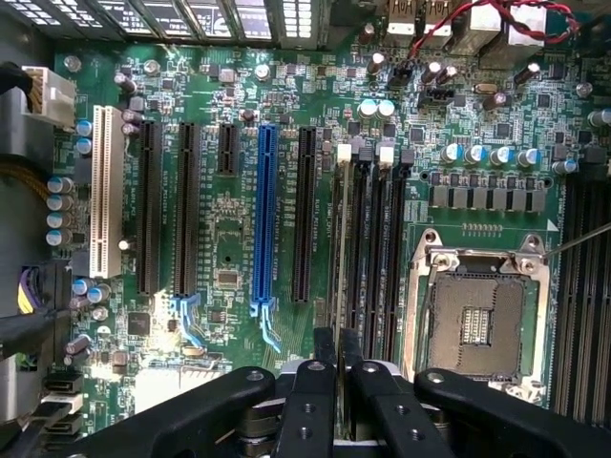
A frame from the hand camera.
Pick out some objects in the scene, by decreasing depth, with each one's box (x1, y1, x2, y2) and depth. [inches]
1. green computer motherboard: [55, 39, 606, 433], 7.8 in
2. white power connector: [22, 66, 76, 129], 7.0 in

